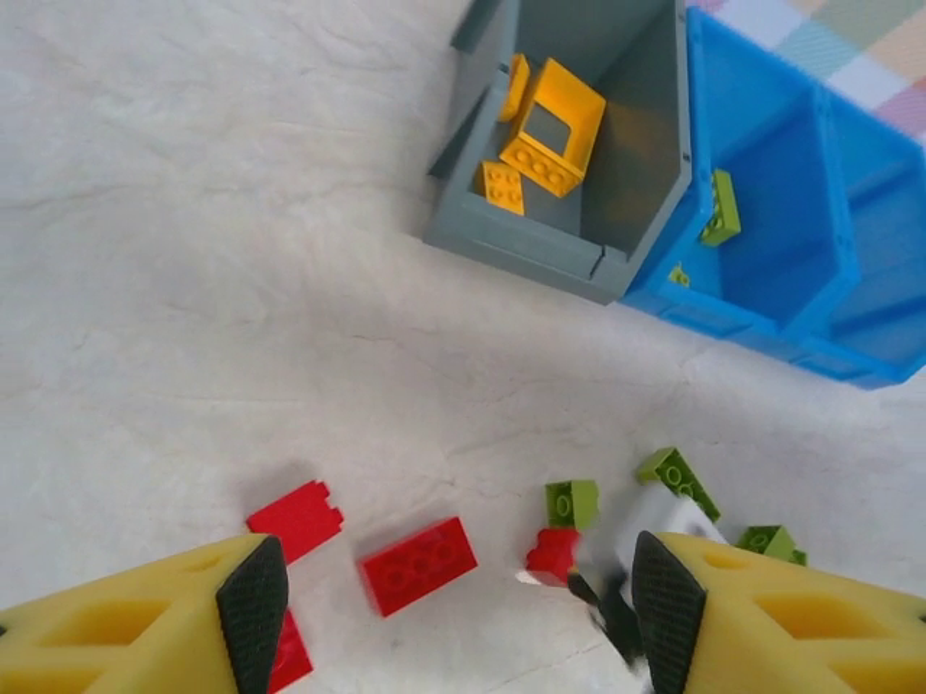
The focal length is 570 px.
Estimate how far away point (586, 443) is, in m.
0.421
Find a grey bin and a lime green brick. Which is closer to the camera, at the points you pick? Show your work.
Grey bin: pixel (583, 242), depth: about 39.9 cm
Lime green brick: pixel (725, 208), depth: about 52.0 cm
Comparison: 39.9 < 52.0
Answer: grey bin
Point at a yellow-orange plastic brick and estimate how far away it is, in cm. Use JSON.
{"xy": [557, 90], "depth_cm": 48.9}
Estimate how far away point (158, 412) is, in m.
0.311
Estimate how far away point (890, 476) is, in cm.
56.0
